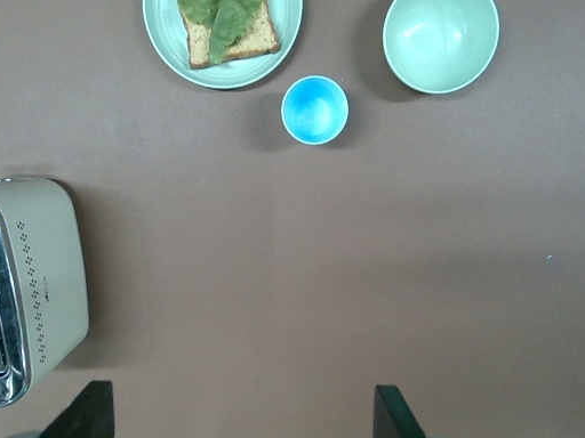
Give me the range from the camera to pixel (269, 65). That's 57.5 centimetres.
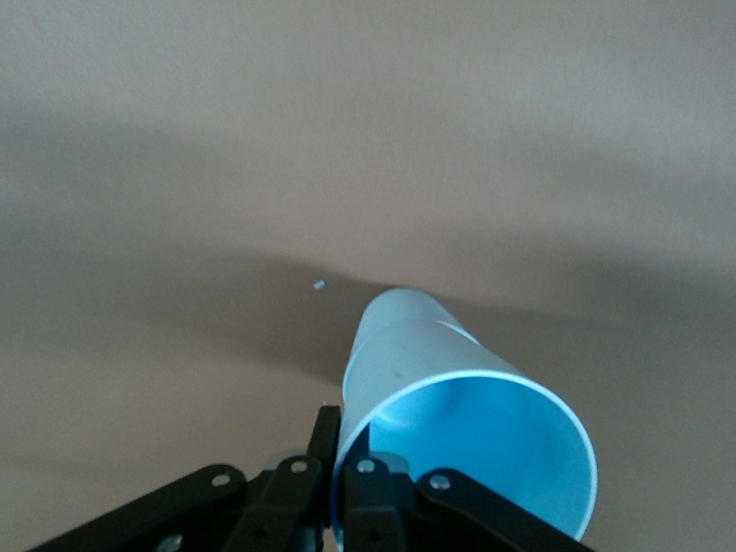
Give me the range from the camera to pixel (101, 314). That's 29.4 centimetres.
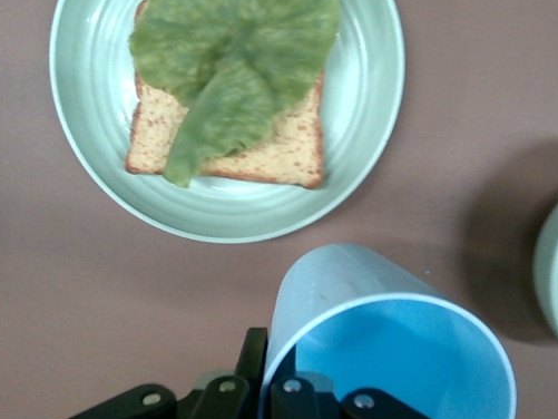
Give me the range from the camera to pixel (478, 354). That's 14.7 centimetres.
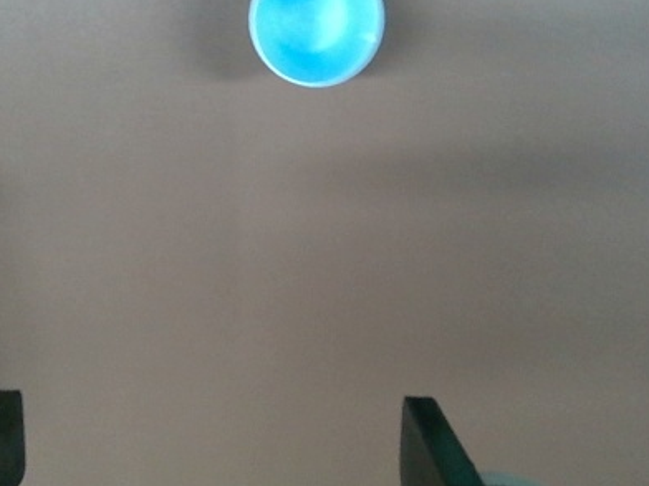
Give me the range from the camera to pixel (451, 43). That's 46.2 centimetres.
